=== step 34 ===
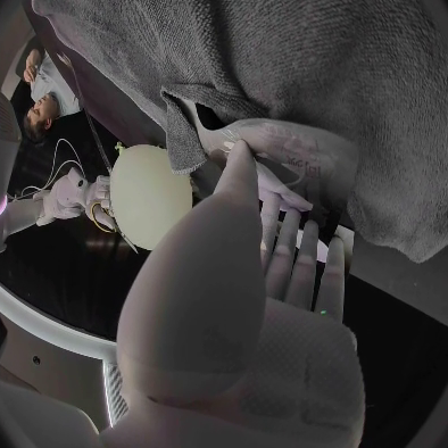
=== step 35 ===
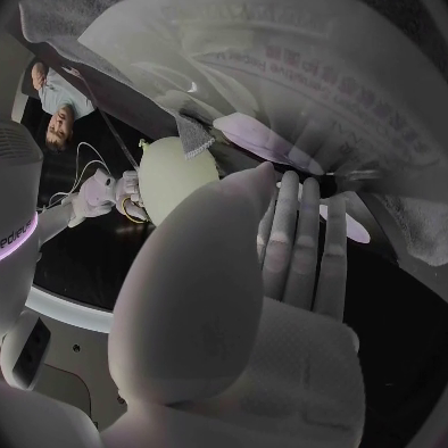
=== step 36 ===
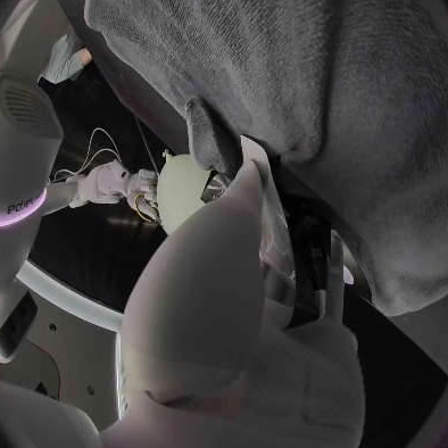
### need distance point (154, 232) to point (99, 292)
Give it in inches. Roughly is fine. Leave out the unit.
31

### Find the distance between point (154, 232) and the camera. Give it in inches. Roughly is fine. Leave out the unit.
54

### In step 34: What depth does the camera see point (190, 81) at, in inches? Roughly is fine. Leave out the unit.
3

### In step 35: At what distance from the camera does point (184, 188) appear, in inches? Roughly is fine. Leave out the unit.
10

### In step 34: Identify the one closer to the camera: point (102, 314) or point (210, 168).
point (210, 168)

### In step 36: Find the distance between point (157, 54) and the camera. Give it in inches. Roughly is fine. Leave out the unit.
4

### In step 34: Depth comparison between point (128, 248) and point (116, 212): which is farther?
point (128, 248)

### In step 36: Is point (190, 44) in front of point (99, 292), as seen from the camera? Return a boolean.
True

